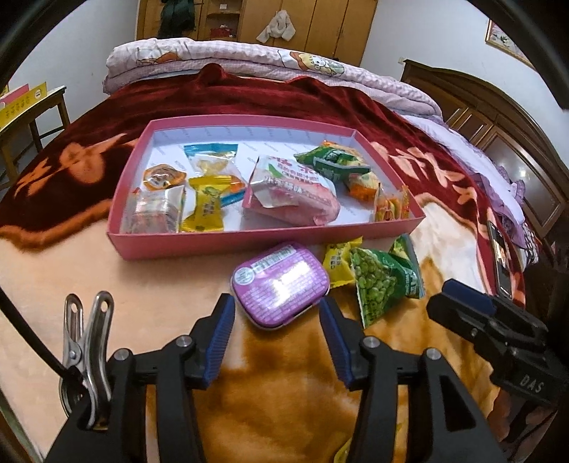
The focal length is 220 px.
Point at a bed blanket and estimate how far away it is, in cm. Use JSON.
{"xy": [148, 295], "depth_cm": 12.6}
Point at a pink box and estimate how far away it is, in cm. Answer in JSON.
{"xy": [220, 243], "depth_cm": 14.0}
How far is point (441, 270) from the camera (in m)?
0.19
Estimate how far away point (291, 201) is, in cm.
15.1
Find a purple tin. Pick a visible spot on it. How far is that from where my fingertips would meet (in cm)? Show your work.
Where the fingertips would meet: pixel (275, 300), depth ≈ 13.1 cm
Purple tin: pixel (279, 284), depth ≈ 13.1 cm
Ahead = object depth - fingertip depth = 13.1 - 13.1 = 0.0 cm
Right of the fingertips ≈ 0.3 cm
Down from the fingertips ≈ -1.0 cm
Straight-line distance = √(ahead² + right² + down²) = √(0.0² + 0.3² + (-1.0)²) = 1.0 cm
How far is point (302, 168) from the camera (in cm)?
17.8
